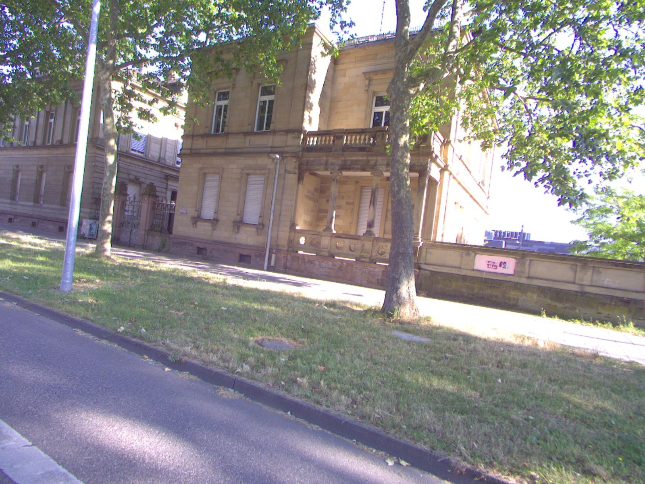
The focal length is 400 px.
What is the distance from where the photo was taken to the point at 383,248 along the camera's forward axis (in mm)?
14215

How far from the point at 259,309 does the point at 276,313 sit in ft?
1.06

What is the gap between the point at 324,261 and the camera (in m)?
15.1

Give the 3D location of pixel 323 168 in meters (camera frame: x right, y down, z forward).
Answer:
(0.02, -2.73, 15.49)

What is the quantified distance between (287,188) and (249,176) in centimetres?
223

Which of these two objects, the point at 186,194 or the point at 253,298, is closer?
the point at 253,298

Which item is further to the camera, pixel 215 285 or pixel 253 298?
pixel 215 285

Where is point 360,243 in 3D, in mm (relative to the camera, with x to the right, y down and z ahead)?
(1384, 35, 14505)

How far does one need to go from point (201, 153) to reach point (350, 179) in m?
7.18

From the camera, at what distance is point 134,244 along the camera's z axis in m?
20.9

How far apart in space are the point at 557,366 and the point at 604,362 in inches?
54.8

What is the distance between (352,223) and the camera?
16.7 meters

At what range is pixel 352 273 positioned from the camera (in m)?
14.5

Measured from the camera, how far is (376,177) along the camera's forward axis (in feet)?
47.4

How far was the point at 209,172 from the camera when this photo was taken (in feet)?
60.0

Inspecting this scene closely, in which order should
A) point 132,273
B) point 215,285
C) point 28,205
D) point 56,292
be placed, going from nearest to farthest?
point 56,292, point 215,285, point 132,273, point 28,205

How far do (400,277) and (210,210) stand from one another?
1252cm

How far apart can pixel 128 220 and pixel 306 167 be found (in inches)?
588

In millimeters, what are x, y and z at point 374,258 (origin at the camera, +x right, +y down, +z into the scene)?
(1818, 579, 14231)

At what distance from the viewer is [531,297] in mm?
11938

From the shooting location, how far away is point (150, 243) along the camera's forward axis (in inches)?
790

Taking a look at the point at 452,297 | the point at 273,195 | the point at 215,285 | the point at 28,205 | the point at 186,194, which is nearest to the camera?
the point at 215,285

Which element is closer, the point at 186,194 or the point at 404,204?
the point at 404,204
